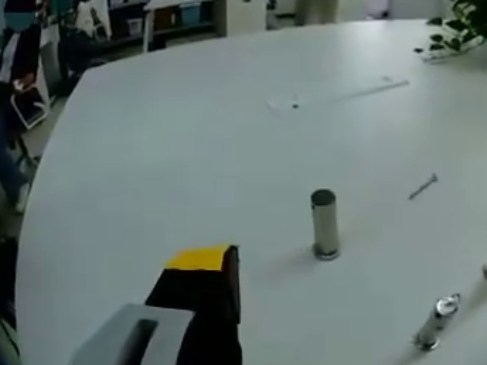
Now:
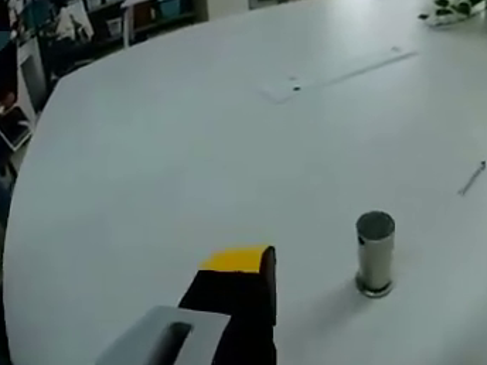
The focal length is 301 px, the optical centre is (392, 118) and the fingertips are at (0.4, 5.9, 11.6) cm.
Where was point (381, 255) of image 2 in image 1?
[329, 224]
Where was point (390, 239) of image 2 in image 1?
[332, 210]
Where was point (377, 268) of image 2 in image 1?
[325, 233]
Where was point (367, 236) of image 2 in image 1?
[316, 205]
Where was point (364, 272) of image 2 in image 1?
[317, 237]
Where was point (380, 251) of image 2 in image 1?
[327, 220]
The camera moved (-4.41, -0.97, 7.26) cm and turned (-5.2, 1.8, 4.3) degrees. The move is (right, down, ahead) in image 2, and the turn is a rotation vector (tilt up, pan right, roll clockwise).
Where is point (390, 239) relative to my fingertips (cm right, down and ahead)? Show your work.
Match in image 1: (332, 210)
Lens distortion: small
Corrected for the turn = (332, 210) rotated by (5.2, -1.8, -4.3) degrees = (330, 186)
Shift in x = 330 − 390 = -60 px
Pixels from centre = 330 − 392 = -62 px
Depth = (focal length × move right − pixels from centre × move ahead) ÷ shift = (301 × (-4.41) − (-62) × 7.26) ÷ (-60) = (-1327.41 − (-450.12)) ÷ (-60) = -877.29 ÷ (-60) = 14.6 cm
Right of the camera ≈ -0.1 cm
Down from the camera ≈ 6.3 cm
From the fingertips = (right, down, depth) − fingertips = (-0.1, 6.3, 14.6) − (0.4, 5.9, 11.6) = (-0.5, 0.4, 3.0) cm
Between the fingers? no
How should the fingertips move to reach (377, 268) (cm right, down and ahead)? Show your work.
Match in image 1: (325, 233)
Lens distortion: large, but it has little effect on this depth
Corrected for the turn = (325, 233) rotated by (5.2, -1.8, -4.3) degrees = (325, 208)
Shift in y = 208 − 268 = -60 px
Pixels from centre = 208 − 118 = 90 px
Depth = (focal length × move down − pixels from centre × move ahead) ÷ shift = (301 × (-0.97) − 90 × 7.26) ÷ (-60) = (-291.97 − 653.4) ÷ (-60) = -945.37 ÷ (-60) = 15.8 cm
Right of the camera ≈ -0.9 cm
Down from the camera ≈ 8.6 cm
From the fingertips = (right, down, depth) − fingertips = (-0.9, 8.6, 15.8) − (0.4, 5.9, 11.6) = (-1.3, 2.7, 4.2) cm
Between the fingers? no
